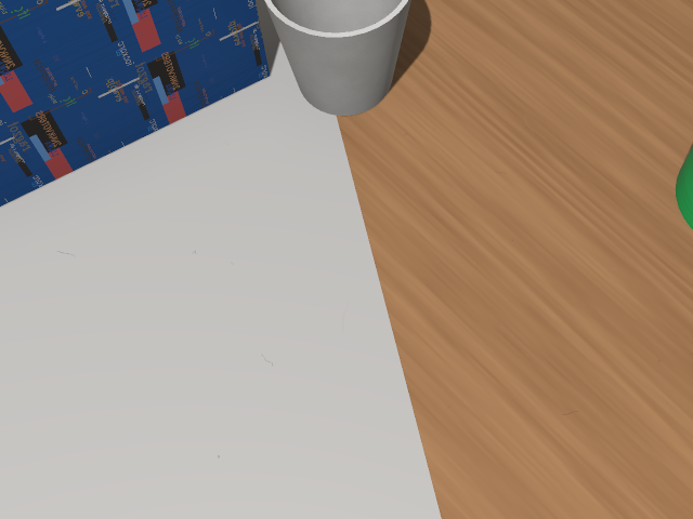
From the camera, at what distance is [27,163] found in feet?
1.884

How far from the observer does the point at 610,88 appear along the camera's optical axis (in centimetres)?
61.3

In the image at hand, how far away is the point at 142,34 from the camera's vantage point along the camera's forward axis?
0.534 metres

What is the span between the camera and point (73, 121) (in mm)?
564

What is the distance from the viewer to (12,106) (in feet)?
1.734

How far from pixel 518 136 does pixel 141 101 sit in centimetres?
22.8

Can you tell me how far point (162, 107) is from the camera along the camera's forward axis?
596 mm

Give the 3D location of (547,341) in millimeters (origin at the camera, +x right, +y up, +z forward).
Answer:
(112, -46, 545)

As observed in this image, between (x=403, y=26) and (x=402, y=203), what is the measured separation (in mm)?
103

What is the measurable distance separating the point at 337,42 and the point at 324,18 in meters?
0.098

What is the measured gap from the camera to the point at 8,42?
490 mm

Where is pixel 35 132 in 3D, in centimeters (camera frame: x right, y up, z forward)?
(-17.5, 7.2, 55.5)

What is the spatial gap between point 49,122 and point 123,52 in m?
0.060

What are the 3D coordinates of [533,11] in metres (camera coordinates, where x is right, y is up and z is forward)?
(0.122, 0.163, 0.640)

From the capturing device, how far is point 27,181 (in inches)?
23.12

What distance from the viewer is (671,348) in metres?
0.541
